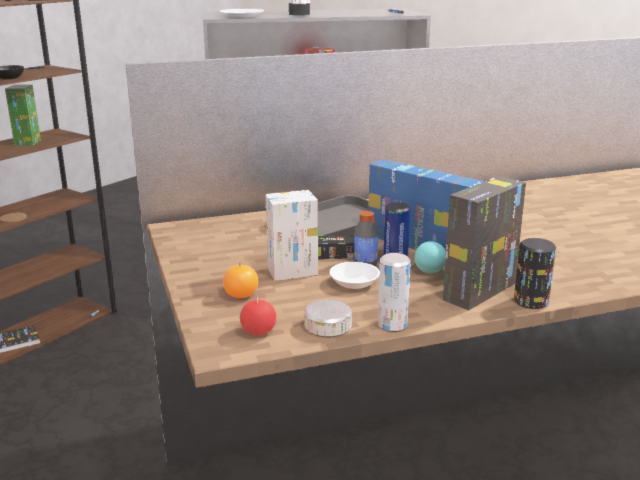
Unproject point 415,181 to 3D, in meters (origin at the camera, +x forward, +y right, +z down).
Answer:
(1.592, 0.208, -0.127)

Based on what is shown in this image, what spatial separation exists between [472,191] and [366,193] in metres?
0.664

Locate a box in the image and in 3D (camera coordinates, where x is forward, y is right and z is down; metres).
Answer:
[483, 241], at (1.346, 0.301, 0.003)

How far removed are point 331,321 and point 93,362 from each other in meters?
1.622

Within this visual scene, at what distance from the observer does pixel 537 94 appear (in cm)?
205.5

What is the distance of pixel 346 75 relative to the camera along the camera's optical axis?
1856mm

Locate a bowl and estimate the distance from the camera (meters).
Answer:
(354,274), 1.513 meters

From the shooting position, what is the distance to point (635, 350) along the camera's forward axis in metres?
2.559

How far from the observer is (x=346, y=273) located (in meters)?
1.512

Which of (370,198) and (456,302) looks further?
(370,198)

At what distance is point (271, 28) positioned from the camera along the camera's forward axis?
8.980 feet

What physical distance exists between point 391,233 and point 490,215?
24.8 cm

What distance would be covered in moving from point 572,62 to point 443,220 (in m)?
0.797

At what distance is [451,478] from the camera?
6.753ft

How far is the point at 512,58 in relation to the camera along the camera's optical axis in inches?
78.31

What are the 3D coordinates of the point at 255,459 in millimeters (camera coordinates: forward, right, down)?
(2137, -188, 641)

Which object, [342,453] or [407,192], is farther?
[342,453]

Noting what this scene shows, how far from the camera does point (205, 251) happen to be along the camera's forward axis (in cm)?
164.4

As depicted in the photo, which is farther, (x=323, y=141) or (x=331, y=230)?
(x=323, y=141)
